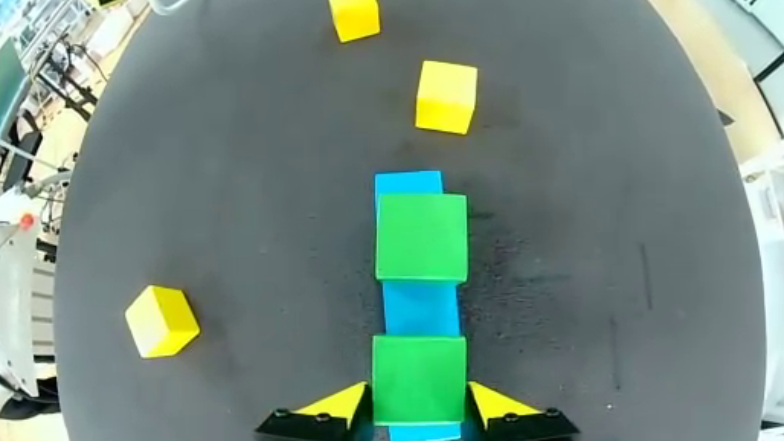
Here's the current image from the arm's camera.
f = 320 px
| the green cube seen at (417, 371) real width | 2.9 cm |
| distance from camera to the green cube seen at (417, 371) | 9.9 cm |
